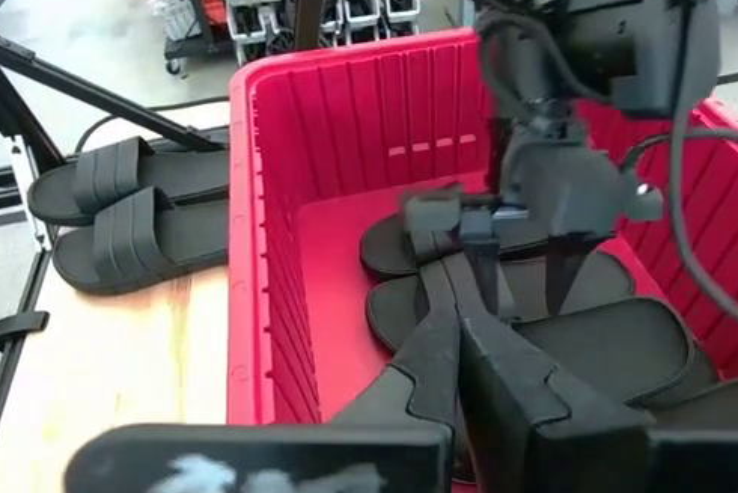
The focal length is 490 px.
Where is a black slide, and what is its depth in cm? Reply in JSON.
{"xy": [154, 241], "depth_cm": 55.3}
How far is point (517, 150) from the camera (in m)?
0.32
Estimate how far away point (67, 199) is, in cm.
61.0
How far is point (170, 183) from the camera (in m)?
0.66
